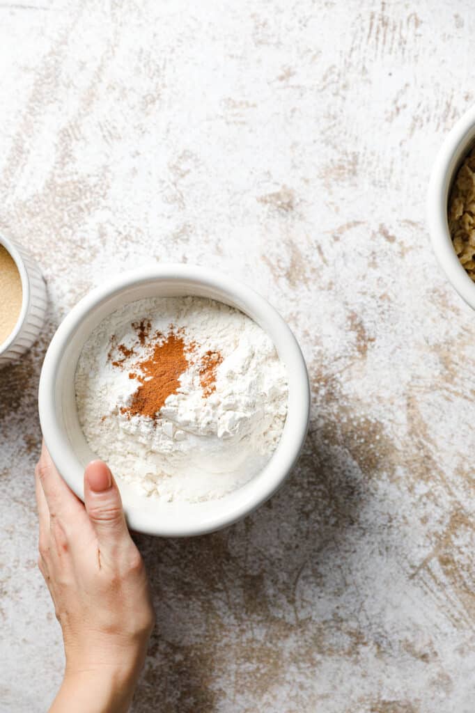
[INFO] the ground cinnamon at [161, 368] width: 6.7 cm.
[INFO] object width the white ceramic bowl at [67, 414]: 17.0 cm.
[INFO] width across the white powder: 13.5 cm.
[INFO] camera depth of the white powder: 59.4 cm.
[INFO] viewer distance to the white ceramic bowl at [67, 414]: 62.0 cm.
